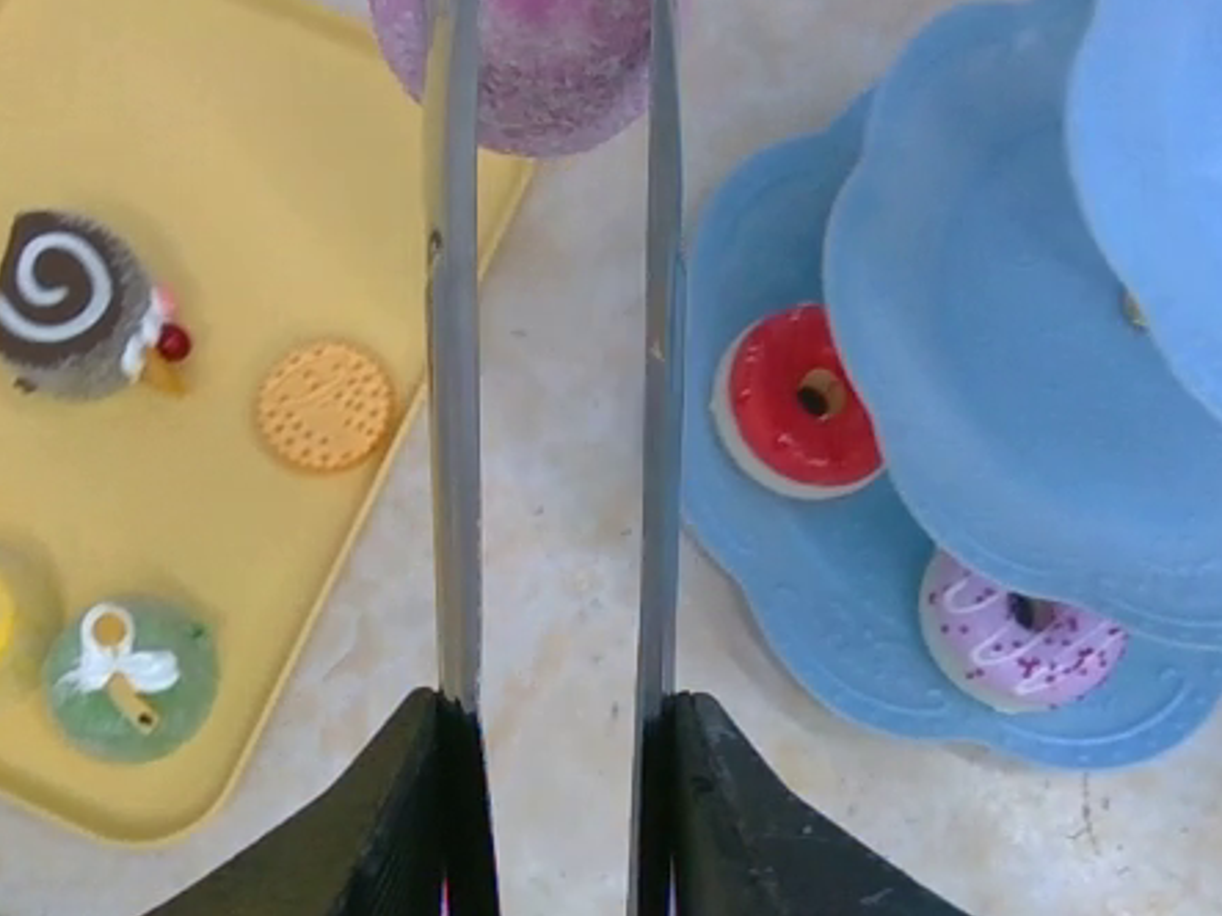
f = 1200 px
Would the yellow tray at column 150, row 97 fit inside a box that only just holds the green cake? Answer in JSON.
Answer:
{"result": "no"}
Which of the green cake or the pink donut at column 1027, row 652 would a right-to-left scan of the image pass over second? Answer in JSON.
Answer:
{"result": "the green cake"}
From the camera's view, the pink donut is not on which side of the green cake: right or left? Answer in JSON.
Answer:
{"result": "left"}
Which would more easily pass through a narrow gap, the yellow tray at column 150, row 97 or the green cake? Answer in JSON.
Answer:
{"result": "the green cake"}
